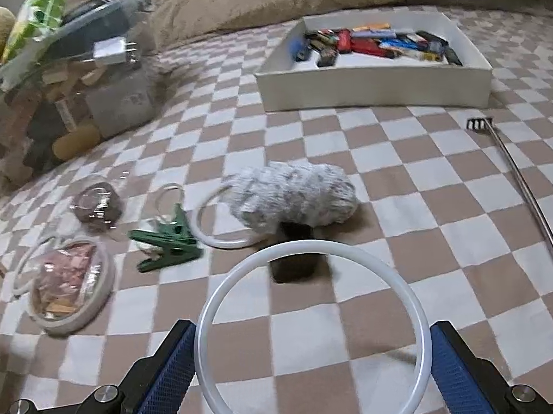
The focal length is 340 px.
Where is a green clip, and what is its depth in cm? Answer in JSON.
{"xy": [165, 245], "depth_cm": 21.8}
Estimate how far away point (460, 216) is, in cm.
22.0
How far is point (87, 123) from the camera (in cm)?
40.7
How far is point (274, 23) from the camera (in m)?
0.72
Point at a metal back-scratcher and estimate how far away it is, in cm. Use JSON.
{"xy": [551, 243], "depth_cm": 17.6}
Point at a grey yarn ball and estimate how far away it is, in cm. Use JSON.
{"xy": [290, 196], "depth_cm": 19.9}
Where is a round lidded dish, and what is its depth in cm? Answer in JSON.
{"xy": [70, 286], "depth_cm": 20.4}
